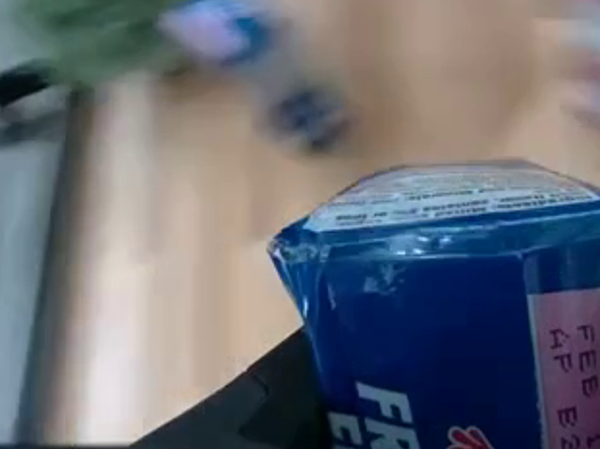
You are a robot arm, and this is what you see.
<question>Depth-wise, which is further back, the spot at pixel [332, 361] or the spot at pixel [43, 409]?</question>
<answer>The spot at pixel [43, 409]</answer>
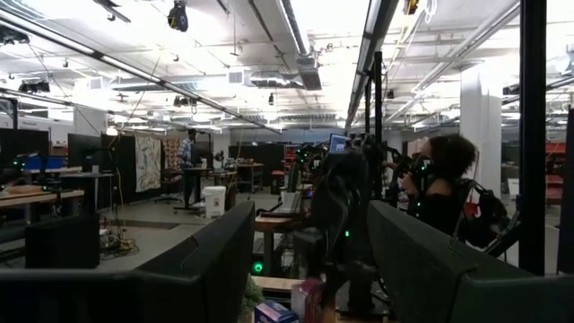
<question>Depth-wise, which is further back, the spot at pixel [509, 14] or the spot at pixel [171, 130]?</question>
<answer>The spot at pixel [171, 130]</answer>
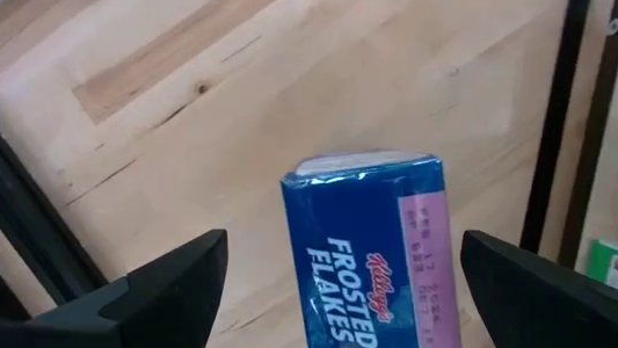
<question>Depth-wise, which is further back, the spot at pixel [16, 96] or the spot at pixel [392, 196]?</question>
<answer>The spot at pixel [16, 96]</answer>
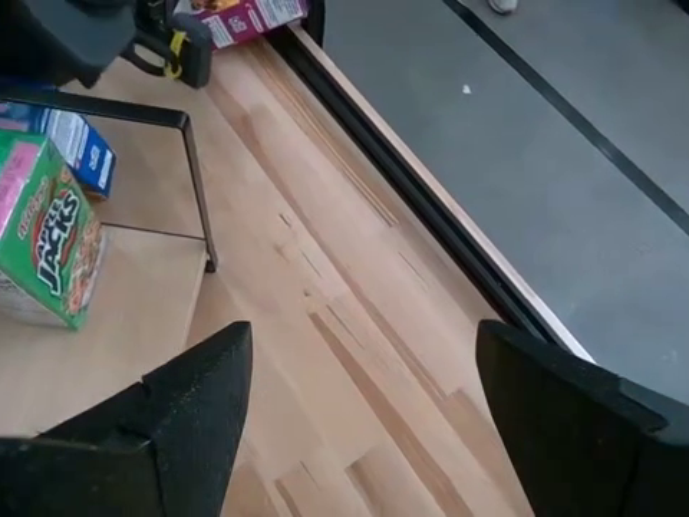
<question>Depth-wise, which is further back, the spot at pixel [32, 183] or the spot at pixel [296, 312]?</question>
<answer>The spot at pixel [296, 312]</answer>
